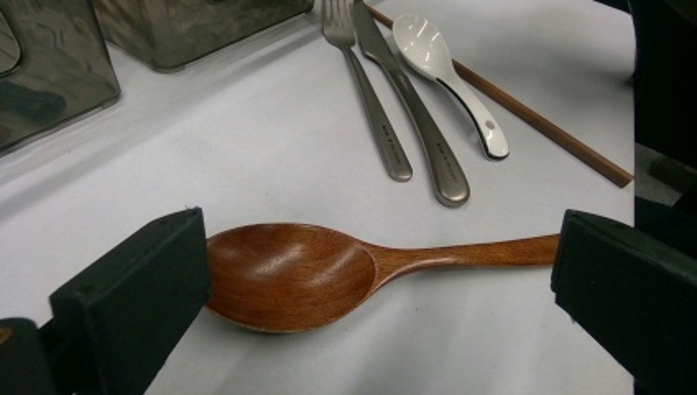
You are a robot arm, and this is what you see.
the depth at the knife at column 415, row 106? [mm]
Depth: 222 mm.
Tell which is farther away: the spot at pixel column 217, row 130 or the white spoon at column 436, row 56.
The more distant is the white spoon at column 436, row 56.
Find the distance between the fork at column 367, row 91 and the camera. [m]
0.223 m or so.
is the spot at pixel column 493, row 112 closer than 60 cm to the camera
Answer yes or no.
Yes.
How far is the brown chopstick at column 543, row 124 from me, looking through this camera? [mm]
Depth: 236 mm.
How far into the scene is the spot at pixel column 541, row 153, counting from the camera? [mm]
Maybe 222 mm.
